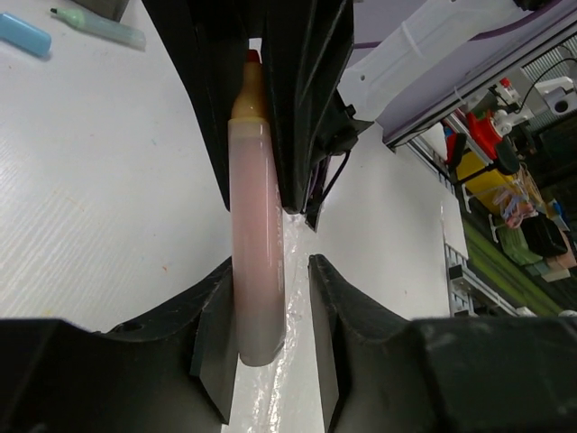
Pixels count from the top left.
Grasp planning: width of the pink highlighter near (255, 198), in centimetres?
Probably around 1.6 cm.
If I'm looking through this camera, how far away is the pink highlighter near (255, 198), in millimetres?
The camera is 108 mm from the pink highlighter near (255, 198).
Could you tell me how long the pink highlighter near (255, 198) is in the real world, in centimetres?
I'd guess 10.3 cm.
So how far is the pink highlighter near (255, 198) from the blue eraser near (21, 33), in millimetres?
My estimate is 389 mm.
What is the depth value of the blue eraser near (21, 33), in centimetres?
Depth: 34.3 cm.
